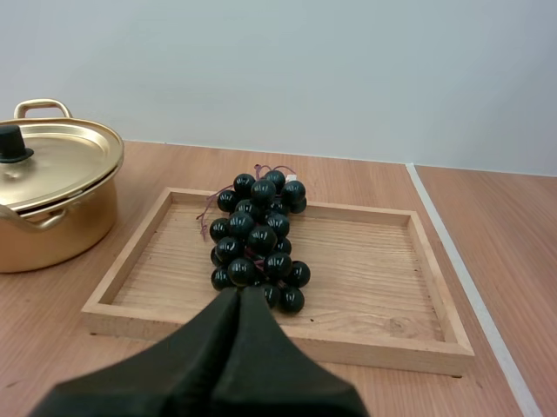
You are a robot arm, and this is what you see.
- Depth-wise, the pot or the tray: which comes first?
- the tray
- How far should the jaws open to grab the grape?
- approximately 20mm
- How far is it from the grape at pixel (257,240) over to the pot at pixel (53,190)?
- approximately 160mm
